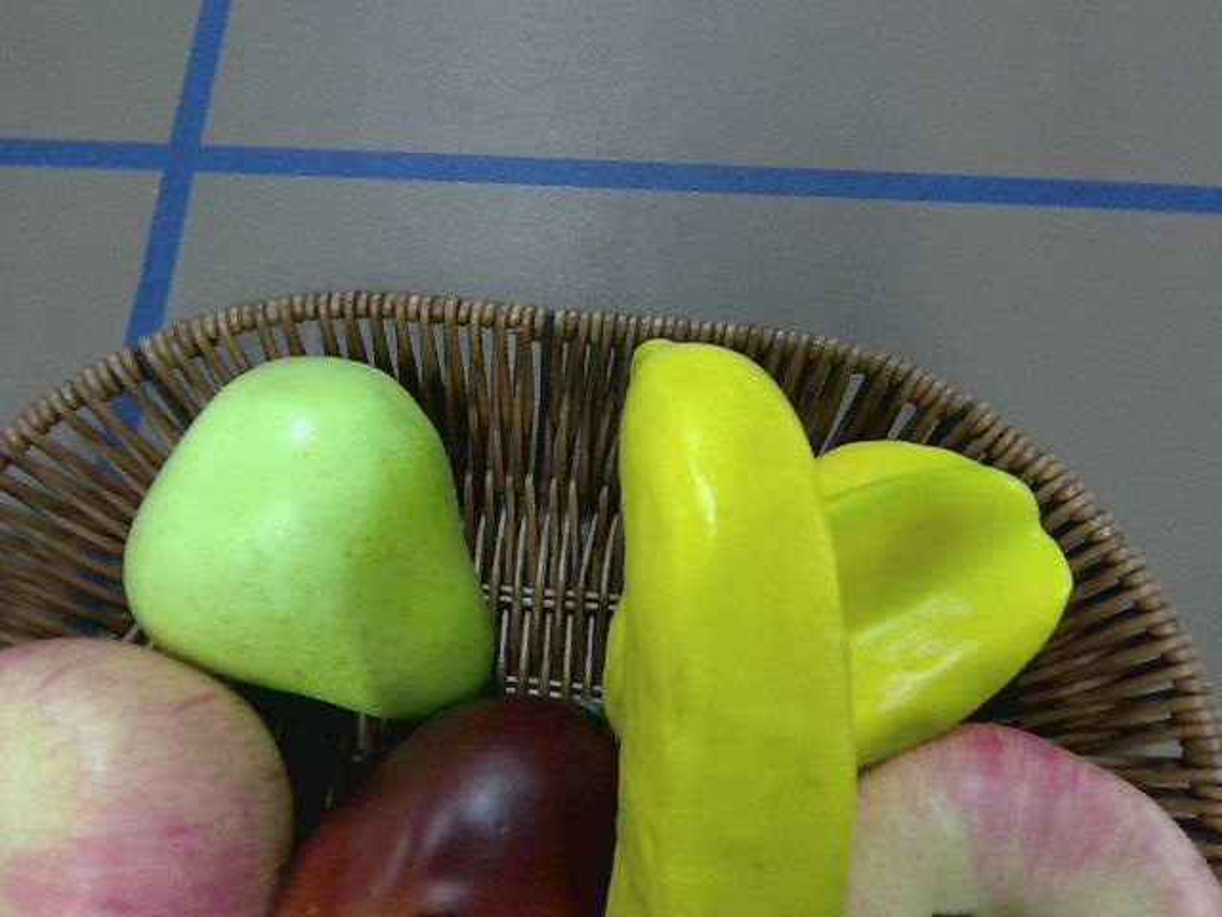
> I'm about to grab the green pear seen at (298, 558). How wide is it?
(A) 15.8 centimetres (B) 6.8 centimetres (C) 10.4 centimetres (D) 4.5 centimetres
B
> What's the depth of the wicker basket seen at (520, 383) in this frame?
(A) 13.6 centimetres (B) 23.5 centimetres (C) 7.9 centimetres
B
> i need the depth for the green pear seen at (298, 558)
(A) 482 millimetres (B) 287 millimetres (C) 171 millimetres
C
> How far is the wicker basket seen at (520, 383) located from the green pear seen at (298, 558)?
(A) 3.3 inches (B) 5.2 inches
A
